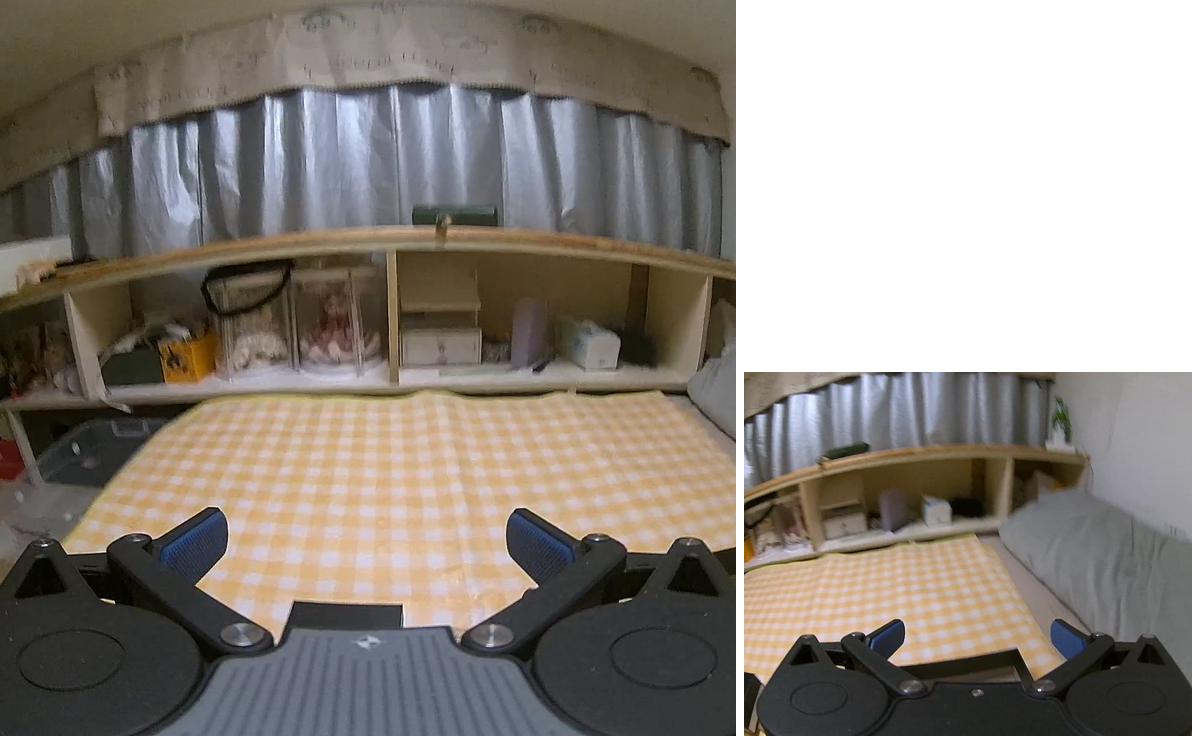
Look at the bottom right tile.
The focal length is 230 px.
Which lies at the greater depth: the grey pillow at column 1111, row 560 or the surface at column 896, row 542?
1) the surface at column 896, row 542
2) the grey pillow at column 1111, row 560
1

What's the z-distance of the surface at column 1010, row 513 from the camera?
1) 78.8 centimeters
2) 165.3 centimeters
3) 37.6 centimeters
1

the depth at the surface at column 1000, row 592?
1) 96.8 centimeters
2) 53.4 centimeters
2

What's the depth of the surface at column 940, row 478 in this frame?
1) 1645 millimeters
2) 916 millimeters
2

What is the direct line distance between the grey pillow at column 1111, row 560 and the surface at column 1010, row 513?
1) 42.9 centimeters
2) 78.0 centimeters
1

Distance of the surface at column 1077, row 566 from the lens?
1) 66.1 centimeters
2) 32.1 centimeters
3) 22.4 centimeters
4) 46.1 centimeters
4

